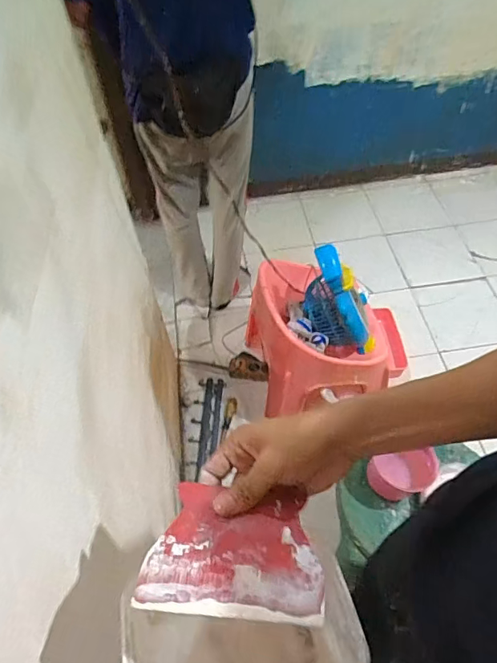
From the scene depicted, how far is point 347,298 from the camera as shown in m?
1.228

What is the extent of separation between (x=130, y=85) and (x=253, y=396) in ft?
3.225

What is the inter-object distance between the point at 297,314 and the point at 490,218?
1170 mm

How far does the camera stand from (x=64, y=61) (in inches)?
26.46

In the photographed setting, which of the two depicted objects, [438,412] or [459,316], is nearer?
[438,412]

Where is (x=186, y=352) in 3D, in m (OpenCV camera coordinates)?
(-0.228, 0.078, 1.726)

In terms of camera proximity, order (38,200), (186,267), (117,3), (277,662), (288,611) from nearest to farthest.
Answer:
1. (288,611)
2. (277,662)
3. (38,200)
4. (117,3)
5. (186,267)

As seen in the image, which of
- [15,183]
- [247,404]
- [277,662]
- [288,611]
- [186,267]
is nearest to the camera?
[288,611]

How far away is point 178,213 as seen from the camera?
1586mm

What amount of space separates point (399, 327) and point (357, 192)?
85.0 cm

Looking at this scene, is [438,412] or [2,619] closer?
[2,619]

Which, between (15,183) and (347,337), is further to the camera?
(347,337)

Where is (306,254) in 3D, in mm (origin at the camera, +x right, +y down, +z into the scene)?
(247, -329, 2004)

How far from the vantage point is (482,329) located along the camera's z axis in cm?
165.4

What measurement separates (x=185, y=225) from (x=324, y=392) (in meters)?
0.744

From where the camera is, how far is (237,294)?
1.862 meters

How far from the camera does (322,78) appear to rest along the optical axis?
6.334 feet

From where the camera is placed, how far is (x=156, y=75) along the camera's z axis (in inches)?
44.48

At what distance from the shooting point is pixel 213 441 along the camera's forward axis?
4.970ft

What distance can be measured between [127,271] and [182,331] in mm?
839

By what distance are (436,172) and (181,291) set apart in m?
1.316

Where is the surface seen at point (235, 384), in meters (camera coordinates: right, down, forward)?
(-0.045, 0.177, 1.587)

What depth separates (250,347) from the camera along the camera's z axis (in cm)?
168.1
